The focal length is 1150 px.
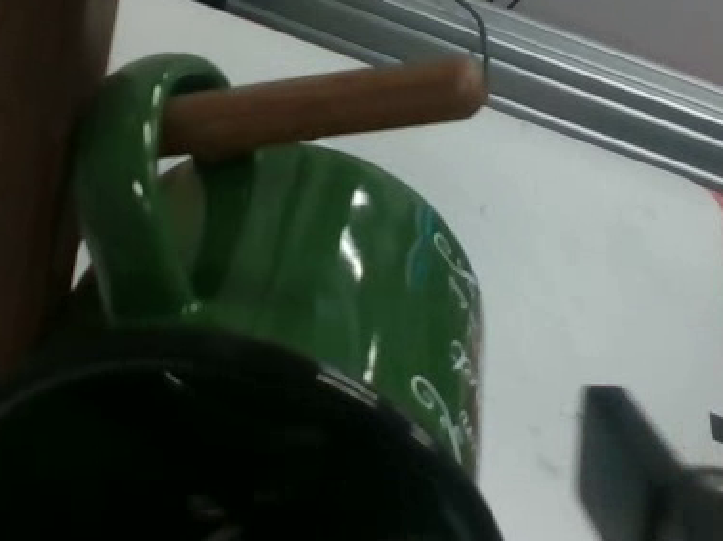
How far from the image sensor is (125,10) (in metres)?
0.718

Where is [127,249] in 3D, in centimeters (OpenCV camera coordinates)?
(-3.3, -0.3, 16.0)

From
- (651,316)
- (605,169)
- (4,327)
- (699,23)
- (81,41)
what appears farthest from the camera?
(699,23)

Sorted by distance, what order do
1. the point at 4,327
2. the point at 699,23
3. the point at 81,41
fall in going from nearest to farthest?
the point at 81,41 → the point at 4,327 → the point at 699,23

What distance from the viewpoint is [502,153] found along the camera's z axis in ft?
2.357

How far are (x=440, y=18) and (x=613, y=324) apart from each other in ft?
1.216

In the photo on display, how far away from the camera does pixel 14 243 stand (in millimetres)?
183

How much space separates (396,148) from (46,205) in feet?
1.713

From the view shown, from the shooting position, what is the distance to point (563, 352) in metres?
0.605

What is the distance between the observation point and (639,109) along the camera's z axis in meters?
0.928

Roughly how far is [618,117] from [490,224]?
0.309 m

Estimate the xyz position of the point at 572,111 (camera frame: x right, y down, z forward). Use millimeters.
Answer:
(168, -127, 934)

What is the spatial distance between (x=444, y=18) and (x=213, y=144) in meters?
0.773

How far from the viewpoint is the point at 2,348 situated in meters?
0.198

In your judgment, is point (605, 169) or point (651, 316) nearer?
point (651, 316)

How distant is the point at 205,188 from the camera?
17.1cm

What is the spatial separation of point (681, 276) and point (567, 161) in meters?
0.105

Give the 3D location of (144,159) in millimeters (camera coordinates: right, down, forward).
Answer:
(-31, -16, 162)

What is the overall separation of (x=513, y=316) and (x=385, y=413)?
0.458 meters

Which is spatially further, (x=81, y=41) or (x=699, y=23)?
(x=699, y=23)

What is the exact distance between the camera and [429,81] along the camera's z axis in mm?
156

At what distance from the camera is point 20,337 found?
0.644 ft
